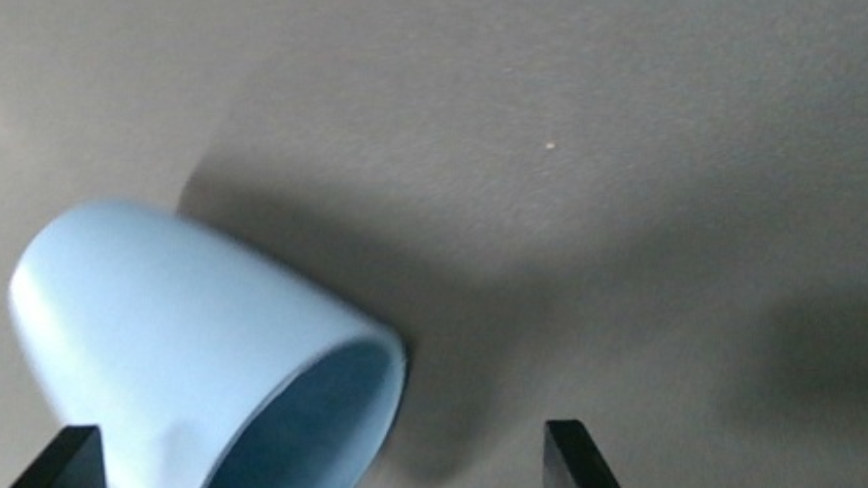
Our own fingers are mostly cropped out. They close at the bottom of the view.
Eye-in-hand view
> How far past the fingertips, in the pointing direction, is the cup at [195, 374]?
0.016m
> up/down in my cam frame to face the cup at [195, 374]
up
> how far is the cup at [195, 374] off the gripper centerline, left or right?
0.032m left
